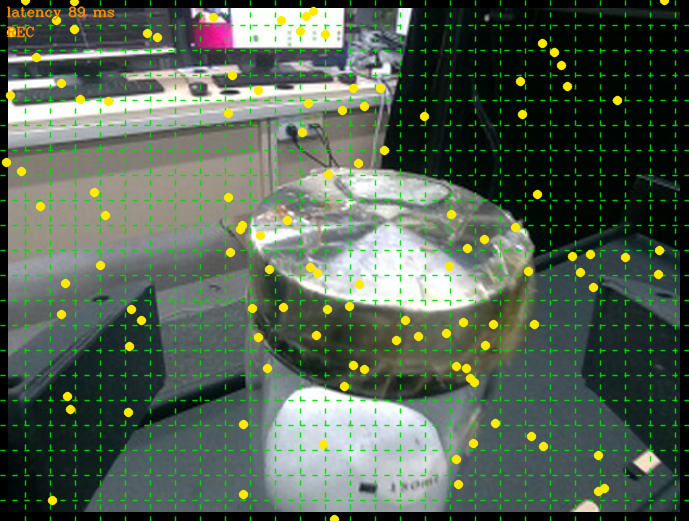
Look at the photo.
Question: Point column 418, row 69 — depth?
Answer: 104.3 centimetres

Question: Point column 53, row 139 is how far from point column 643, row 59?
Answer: 136.6 centimetres

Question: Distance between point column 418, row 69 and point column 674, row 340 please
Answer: 107.3 centimetres

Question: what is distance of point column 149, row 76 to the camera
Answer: 166.8 centimetres

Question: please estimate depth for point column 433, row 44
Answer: 101.8 centimetres

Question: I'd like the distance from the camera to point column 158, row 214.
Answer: 147.1 centimetres

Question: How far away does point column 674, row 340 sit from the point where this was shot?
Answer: 7.4 centimetres

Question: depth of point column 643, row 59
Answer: 83.8 centimetres

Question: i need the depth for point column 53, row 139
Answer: 118.3 centimetres

